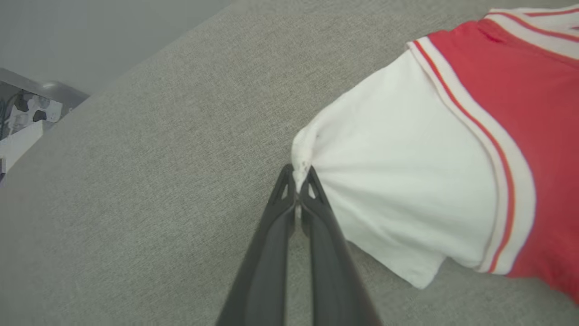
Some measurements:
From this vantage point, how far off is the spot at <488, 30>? 15.1cm.
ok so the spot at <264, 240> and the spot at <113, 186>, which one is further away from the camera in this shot The spot at <113, 186>.
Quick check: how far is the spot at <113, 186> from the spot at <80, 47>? 35.4cm.
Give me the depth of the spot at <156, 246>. 16.4cm.
